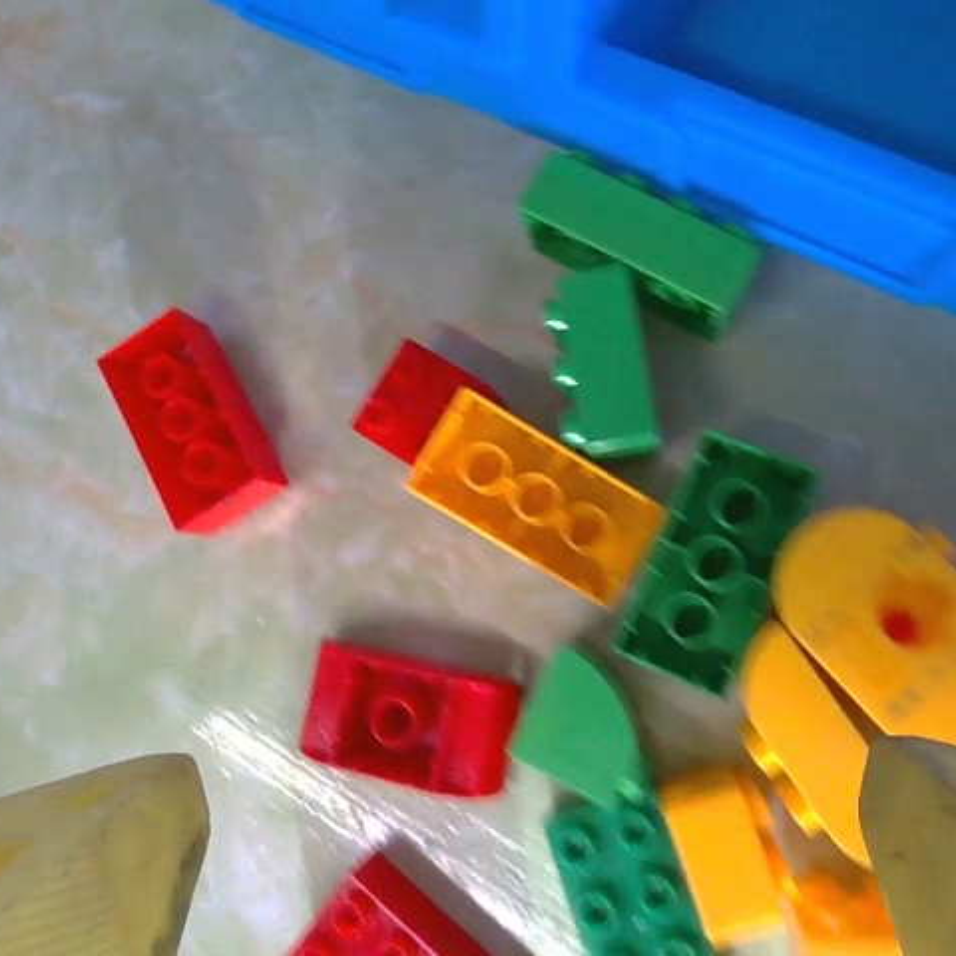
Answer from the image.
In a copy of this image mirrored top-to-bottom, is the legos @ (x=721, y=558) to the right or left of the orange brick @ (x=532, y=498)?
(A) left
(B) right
B

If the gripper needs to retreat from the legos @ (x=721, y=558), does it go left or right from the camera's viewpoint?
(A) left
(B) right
A

